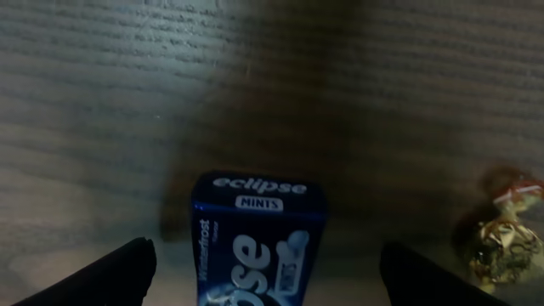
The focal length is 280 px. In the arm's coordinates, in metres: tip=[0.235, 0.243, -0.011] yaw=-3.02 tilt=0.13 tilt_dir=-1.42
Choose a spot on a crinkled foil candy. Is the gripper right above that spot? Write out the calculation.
Crinkled foil candy: pixel (501, 242)
Where the gripper would land: (271, 241)
Error right in the picture ≈ 0.076 m
Error up in the picture ≈ 0.006 m
Picture right, in the arm's axes = (cos(yaw), sin(yaw)) = (cos(-3.02), sin(-3.02)) = (-0.993, -0.121)
Picture up, in the arm's axes = (-sin(yaw), cos(yaw)) = (0.121, -0.993)
Move = error right · picture right + error up · picture up = 0.076 · (-0.993, -0.121) + 0.006 · (0.121, -0.993) = (-0.075, -0.015) m
Target = tip + move = (0.235, 0.243) + (-0.075, -0.015) = (0.160, 0.228) m
Distance to move = √((-0.075)² + (-0.015)²) = 0.076 m
Lined up (within 0.02 m)? 0.076 ≥ 0.02, so no
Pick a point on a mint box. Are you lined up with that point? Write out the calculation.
Mint box: pixel (258, 229)
Where the gripper would land: (271, 241)
Error right in the picture ≈ -0.003 m
Error up in the picture ≈ 0.018 m
Picture right, in the arm's axes = (cos(yaw), sin(yaw)) = (cos(-3.02), sin(-3.02)) = (-0.993, -0.121)
Picture up, in the arm's axes = (-sin(yaw), cos(yaw)) = (0.121, -0.993)
Move = error right · picture right + error up · picture up = -0.003 · (-0.993, -0.121) + 0.018 · (0.121, -0.993) = (0.005, -0.018) m
Target = tip + move = (0.235, 0.243) + (0.005, -0.018) = (0.240, 0.225) m
Distance to move = √(0.005² + (-0.018)²) = 0.019 m
Lined up (within 0.02 m)? 0.019 < 0.02, so yes
